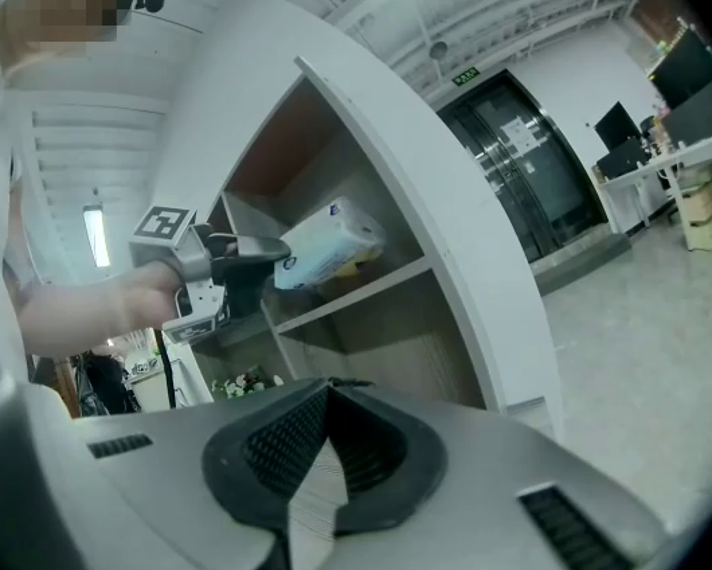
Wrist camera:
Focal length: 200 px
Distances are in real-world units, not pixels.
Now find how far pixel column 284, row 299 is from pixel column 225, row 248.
152 millimetres
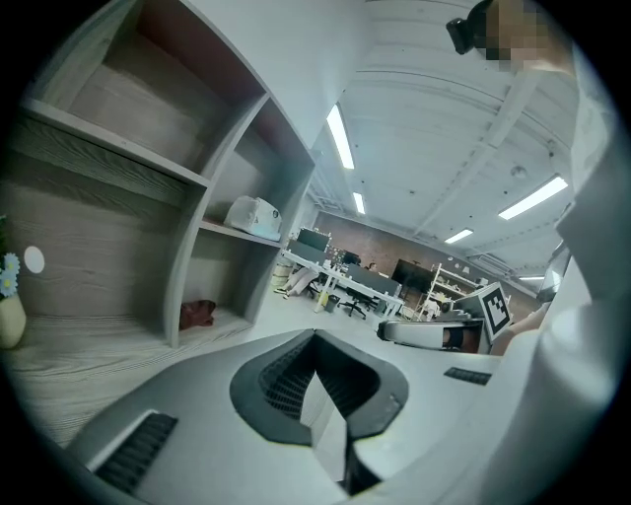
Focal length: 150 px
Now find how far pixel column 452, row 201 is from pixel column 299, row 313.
3438 millimetres
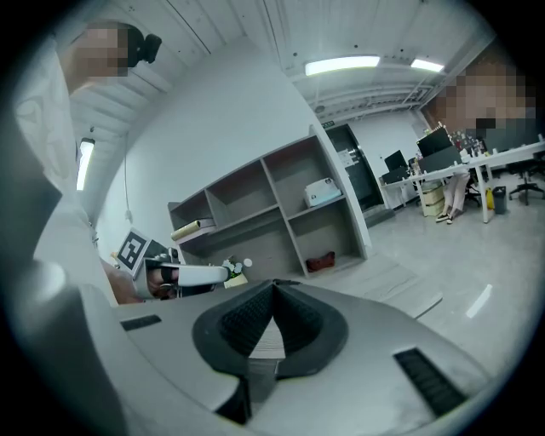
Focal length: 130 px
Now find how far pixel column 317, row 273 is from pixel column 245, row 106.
1023 millimetres
